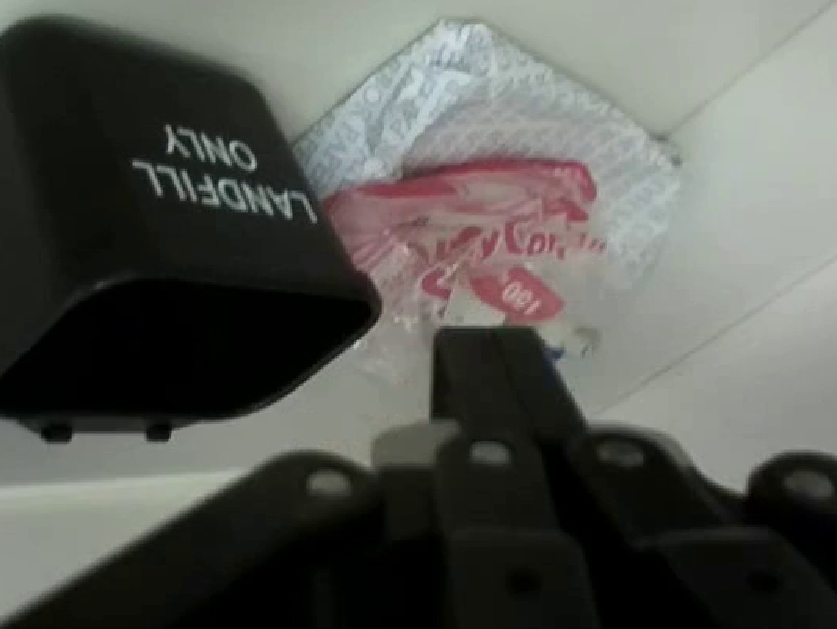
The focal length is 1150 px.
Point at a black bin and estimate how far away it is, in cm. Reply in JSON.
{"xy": [157, 199], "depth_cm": 49.4}
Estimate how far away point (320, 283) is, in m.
0.537
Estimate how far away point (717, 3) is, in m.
0.756
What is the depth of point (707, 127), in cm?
88.1
